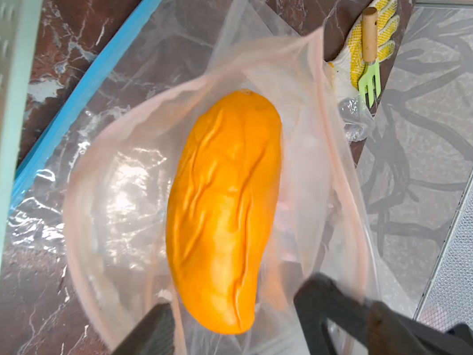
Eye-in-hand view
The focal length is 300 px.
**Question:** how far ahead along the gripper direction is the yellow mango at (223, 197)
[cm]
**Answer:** 7 cm

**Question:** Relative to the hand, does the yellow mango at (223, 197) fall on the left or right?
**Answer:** Left

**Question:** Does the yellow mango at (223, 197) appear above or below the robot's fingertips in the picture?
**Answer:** Above

